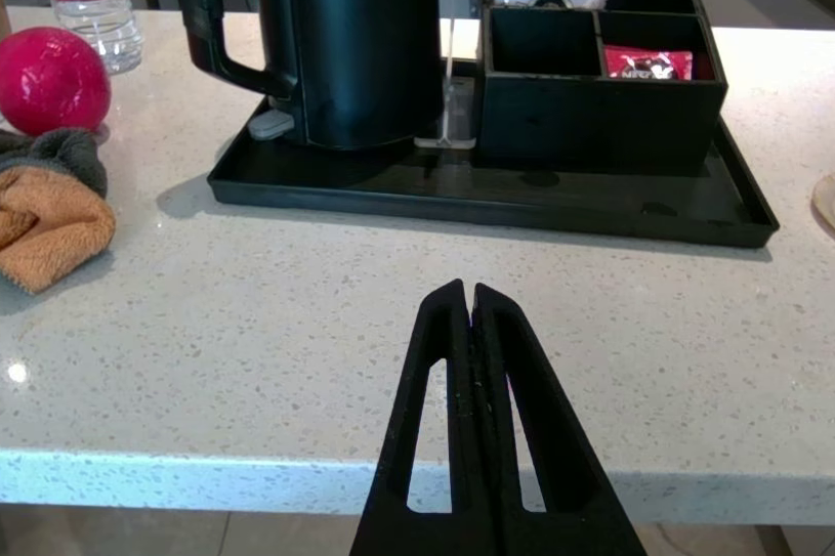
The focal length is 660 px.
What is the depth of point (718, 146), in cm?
50.2
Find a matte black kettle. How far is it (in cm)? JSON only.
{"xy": [349, 78], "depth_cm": 44.7}
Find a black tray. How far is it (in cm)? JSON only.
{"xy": [704, 206], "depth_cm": 44.5}
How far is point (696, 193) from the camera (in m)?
0.458
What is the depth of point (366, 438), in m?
0.298
